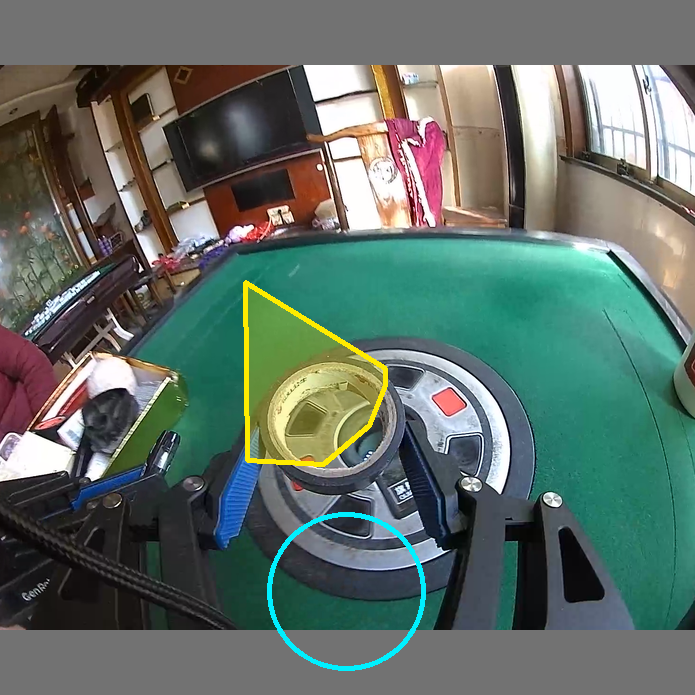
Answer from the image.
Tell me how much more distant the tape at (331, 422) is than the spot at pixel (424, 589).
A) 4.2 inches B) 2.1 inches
A)
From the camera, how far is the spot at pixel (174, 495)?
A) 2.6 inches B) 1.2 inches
A)
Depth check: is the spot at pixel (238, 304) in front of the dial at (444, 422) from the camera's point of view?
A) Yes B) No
B)
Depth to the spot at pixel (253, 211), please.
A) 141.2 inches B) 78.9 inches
B)
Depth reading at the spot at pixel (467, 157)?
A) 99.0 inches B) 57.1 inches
B)
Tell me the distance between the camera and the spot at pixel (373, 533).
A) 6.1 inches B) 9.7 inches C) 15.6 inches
A)
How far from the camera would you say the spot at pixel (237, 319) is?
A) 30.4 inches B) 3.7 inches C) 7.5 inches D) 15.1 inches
D)
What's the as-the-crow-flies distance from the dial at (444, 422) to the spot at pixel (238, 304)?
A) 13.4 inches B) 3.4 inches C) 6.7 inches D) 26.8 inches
A)
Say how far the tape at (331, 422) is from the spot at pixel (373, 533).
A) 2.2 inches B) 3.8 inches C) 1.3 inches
B)
